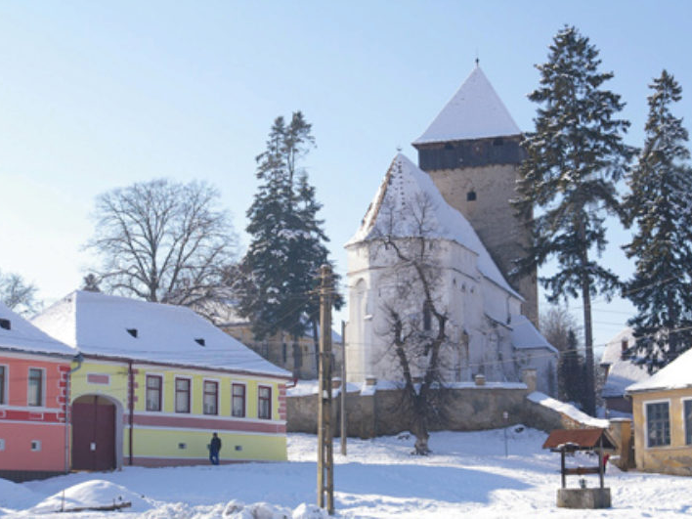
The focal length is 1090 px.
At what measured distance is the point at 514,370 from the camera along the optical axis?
63111 mm

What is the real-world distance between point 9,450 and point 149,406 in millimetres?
5772

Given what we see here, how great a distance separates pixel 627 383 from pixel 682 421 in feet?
143

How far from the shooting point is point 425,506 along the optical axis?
26929mm

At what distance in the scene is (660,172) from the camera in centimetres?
4764

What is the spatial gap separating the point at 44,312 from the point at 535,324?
1590 inches

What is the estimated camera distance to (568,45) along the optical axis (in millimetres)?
52431

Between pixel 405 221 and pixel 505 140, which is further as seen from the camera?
pixel 505 140

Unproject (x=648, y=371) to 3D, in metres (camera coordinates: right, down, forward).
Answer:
(13.58, 5.05, 48.68)

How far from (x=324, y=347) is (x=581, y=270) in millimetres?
27021

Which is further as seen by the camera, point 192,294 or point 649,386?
point 192,294

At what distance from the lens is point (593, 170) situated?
166 ft

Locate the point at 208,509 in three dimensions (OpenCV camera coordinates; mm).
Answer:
(-2900, 5286, 23049)

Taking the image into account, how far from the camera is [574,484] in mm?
33805

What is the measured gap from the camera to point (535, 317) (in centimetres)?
7014

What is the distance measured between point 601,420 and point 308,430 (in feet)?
45.2

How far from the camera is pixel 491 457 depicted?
41.7 metres

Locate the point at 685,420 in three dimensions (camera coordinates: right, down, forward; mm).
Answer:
(10810, 5133, 34497)

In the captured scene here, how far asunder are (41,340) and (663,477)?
64.0 ft

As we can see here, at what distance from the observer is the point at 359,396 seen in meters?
49.3

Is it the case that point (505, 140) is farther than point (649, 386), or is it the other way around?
point (505, 140)

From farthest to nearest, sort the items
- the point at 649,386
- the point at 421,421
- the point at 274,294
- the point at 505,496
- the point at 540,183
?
the point at 274,294 > the point at 540,183 > the point at 421,421 > the point at 649,386 > the point at 505,496

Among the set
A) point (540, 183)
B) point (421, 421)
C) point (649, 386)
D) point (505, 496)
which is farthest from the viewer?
point (540, 183)
